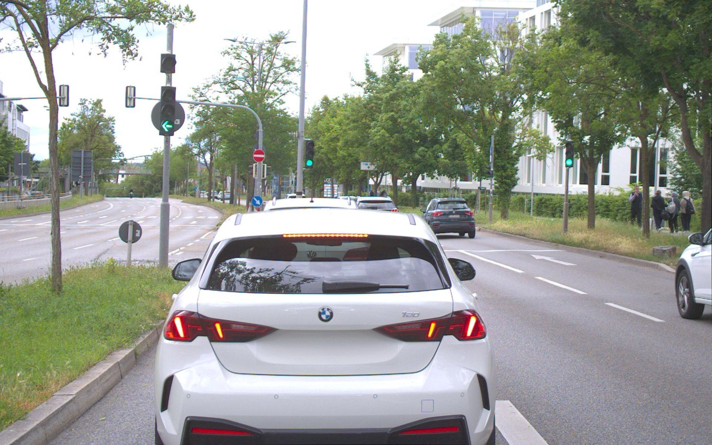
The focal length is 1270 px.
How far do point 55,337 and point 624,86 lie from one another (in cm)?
3173

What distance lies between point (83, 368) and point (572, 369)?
4657mm

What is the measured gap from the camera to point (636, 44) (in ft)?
109

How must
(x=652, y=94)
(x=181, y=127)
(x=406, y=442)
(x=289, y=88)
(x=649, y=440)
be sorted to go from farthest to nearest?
(x=289, y=88) → (x=652, y=94) → (x=181, y=127) → (x=649, y=440) → (x=406, y=442)

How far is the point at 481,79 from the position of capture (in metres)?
62.2

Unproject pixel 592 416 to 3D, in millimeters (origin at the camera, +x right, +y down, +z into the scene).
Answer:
(1722, 1421, 9146)

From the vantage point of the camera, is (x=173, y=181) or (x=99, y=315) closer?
(x=99, y=315)

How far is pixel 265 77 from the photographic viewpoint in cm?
7544

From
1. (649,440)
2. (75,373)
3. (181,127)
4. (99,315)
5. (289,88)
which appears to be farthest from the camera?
(289,88)

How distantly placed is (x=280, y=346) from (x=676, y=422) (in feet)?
12.8

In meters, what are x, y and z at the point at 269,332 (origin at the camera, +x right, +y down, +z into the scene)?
(-0.41, 0.55, 6.16)

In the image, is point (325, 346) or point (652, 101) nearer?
point (325, 346)

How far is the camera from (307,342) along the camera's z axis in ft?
20.3

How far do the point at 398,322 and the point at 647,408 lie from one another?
160 inches

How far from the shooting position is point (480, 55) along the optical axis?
62.2 meters

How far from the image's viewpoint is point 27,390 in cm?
900

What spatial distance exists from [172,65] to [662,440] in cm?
1527

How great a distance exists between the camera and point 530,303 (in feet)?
63.1

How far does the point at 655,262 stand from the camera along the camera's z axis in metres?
29.0

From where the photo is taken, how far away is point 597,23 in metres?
31.9

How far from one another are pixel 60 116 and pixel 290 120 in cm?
5143

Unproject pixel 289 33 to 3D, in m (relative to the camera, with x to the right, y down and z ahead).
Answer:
(-4.03, -11.52, 79.92)

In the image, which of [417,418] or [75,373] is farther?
[75,373]
